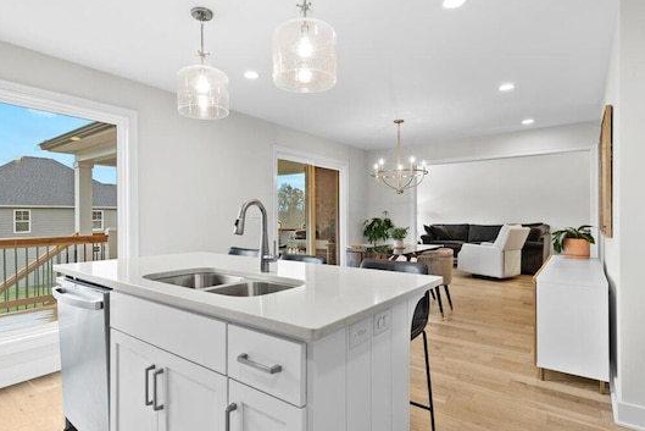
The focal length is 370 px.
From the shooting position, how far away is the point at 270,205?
4.78 metres

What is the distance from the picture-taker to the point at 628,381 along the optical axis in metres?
2.11

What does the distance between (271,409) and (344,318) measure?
1.09 ft

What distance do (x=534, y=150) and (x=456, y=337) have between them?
3.28m

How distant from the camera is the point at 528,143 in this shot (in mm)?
5420

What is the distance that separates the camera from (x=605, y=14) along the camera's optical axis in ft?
7.88

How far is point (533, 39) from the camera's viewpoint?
2.74 meters

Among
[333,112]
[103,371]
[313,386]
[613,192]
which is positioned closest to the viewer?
[313,386]

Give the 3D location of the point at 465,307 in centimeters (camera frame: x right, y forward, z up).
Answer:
(181, 474, -117)

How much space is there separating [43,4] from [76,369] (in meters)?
2.09

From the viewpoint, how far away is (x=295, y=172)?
222 inches

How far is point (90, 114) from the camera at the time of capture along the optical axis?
3.04m

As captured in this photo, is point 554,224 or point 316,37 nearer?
point 316,37

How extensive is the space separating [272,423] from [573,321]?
2413mm

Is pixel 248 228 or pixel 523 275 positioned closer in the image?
pixel 248 228

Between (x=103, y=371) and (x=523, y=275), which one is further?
(x=523, y=275)

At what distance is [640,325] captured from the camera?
2075 millimetres

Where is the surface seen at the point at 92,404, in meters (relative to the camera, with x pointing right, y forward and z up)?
(-1.11, 1.69, -0.91)

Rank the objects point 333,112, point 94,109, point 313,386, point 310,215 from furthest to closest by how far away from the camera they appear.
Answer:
point 310,215 > point 333,112 > point 94,109 > point 313,386

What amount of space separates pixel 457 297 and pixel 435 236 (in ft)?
12.4

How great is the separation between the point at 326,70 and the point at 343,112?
2.86m

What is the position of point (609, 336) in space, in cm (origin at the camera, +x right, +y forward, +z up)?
(186, 246, -79)

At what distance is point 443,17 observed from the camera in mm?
2393
